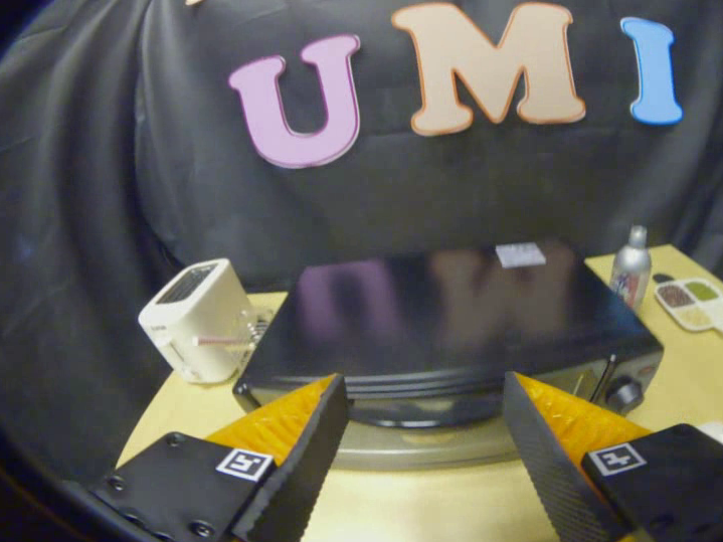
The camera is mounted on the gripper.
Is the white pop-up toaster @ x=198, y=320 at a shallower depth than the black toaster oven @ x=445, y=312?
No
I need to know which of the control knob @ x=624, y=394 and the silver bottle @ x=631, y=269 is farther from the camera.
The silver bottle is further away.
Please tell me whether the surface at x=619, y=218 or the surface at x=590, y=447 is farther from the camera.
The surface at x=619, y=218, I'd say.
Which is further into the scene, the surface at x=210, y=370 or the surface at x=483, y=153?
Farther: the surface at x=483, y=153
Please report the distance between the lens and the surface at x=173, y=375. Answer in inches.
Maybe 20.9 inches.
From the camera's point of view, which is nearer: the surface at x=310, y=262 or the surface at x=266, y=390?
That would be the surface at x=266, y=390.
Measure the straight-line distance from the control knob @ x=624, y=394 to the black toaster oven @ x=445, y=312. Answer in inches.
Estimated: 7.0 inches.
